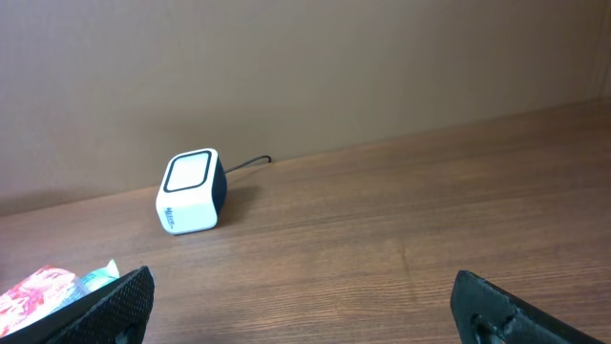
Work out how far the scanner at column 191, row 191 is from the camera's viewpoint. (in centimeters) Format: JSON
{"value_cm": 45.5}

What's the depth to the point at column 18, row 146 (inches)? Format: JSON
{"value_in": 25.1}

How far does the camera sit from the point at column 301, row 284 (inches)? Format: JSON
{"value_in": 13.2}

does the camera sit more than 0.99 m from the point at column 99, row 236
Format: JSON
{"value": false}

